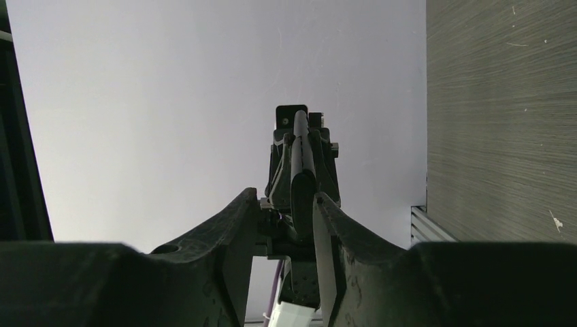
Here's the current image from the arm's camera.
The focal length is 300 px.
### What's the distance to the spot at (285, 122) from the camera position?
About 14.5 in.

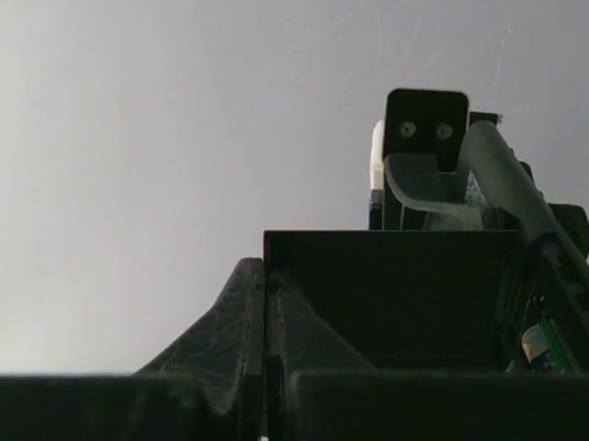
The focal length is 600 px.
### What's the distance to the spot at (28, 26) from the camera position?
About 24.9 in.

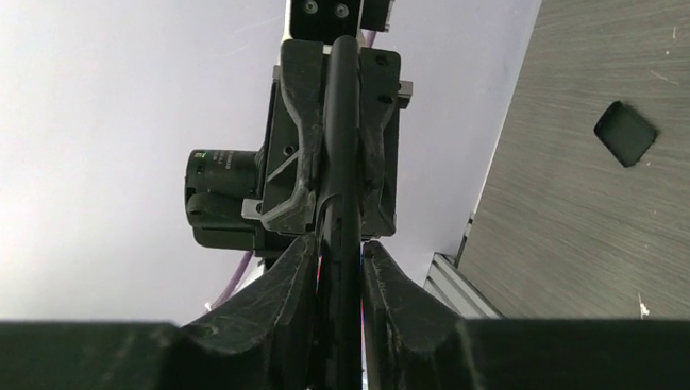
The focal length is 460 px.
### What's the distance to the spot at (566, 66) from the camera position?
About 21.6 in.

